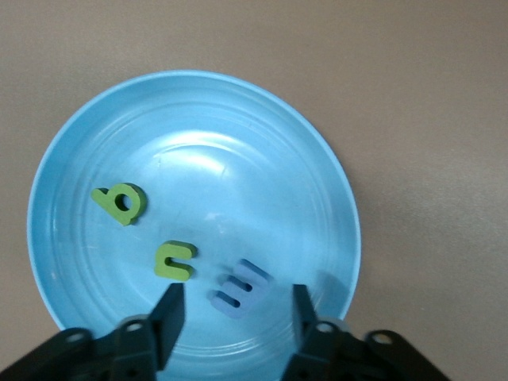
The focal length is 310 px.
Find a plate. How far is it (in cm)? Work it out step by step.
Pixel: (238, 135)
Endpoints: (27, 225), (359, 225)
Size in pixels = 359 - 27 = 332 px
True size ≈ 19.4 cm
Depth = focal length × true size / size in pixels = 310 × 19.4 / 332 = 18.1 cm
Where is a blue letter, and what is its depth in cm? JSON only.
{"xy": [240, 287], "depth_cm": 19.3}
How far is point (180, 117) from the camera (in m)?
0.182
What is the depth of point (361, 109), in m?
0.183
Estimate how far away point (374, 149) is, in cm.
18.5
